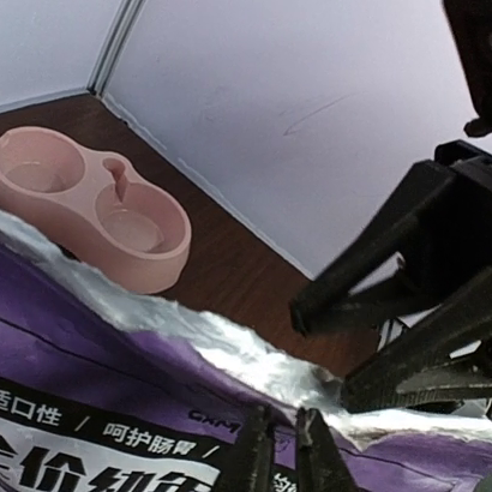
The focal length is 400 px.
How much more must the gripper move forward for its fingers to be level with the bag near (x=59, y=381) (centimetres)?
1.5
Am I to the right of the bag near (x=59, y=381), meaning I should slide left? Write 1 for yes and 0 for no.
1
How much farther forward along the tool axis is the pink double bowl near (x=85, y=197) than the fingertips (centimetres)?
35.1
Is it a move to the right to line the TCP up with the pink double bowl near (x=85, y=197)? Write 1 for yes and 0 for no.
0
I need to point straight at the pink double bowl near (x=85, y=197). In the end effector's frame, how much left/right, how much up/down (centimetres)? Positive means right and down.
(-24.0, 7.5)
